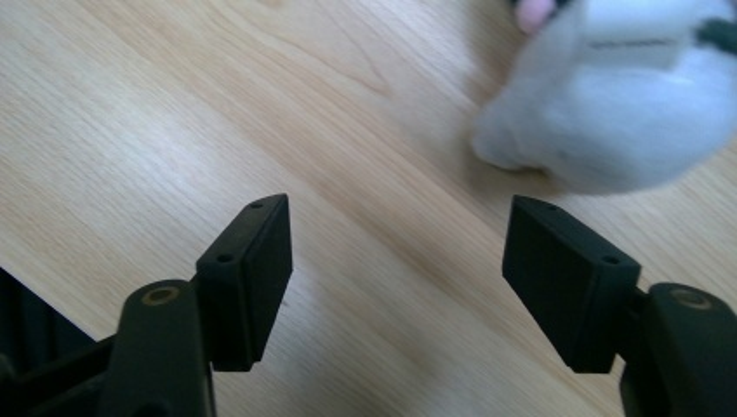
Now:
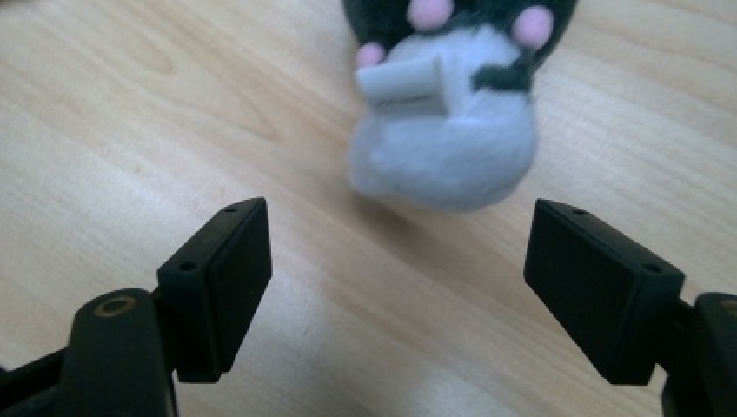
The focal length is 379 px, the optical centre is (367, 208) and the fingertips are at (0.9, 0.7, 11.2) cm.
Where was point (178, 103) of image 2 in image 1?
[282, 42]
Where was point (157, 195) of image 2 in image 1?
[249, 141]
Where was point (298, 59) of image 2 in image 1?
[423, 10]
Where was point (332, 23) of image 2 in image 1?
out of view
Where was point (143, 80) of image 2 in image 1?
[246, 12]
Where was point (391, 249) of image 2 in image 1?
[498, 229]
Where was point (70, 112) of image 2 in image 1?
[160, 37]
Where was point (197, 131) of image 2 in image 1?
[300, 75]
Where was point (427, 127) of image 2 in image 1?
[636, 81]
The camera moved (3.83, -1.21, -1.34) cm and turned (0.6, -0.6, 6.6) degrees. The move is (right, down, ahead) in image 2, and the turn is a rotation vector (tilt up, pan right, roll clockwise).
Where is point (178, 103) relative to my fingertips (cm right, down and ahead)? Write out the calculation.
Match in image 1: (282, 42)
Lens distortion: small
Corrected for the turn = (282, 42) rotated by (-0.6, 0.6, -6.6) degrees = (268, 58)
Shift in x = 268 - 178 = 90 px
Pixels from centre = 268 - 367 = -99 px
Depth = (focal length * move right - pixels from centre * move ahead) / shift = (379 * 3.83 - (-99) * (-1.34)) / 90 = (1451.57 - 132.66) / 90 = 1318.91 / 90 = 14.7 cm
Right of the camera = (x - centre x) * depth / focal length = (178 - 367) * 14.7 / 379 = -7.3 cm
Down from the camera = (y - centre y) * depth / focal length = (103 - 208) * 14.7 / 379 = -4.1 cm
Offset = (right, down, depth) - fingertips = (-7.3, -4.1, 14.7) - (0.9, 0.7, 11.2) = (-8.2, -4.8, 3.5) cm
Would the fingertips close on that exact spot? no
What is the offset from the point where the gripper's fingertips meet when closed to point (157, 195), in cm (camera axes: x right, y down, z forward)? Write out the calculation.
Match in image 1: (249, 141)
Lens distortion: small
Corrected for the turn = (249, 141) rotated by (-0.6, 0.6, -6.6) degrees = (247, 159)
Shift in x = 247 - 157 = 90 px
Pixels from centre = 247 - 367 = -120 px
Depth = (focal length * move right - pixels from centre * move ahead) / shift = (379 * 3.83 - (-120) * (-1.34)) / 90 = (1451.57 - 160.8) / 90 = 1290.77 / 90 = 14.3 cm
Right of the camera = (x - centre x) * depth / focal length = (157 - 367) * 14.3 / 379 = -7.9 cm
Down from the camera = (y - centre y) * depth / focal length = (195 - 208) * 14.3 / 379 = -0.5 cm
Offset = (right, down, depth) - fingertips = (-7.9, -0.5, 14.3) - (0.9, 0.7, 11.2) = (-8.8, -1.2, 3.1) cm
Would the fingertips close on that exact spot? no
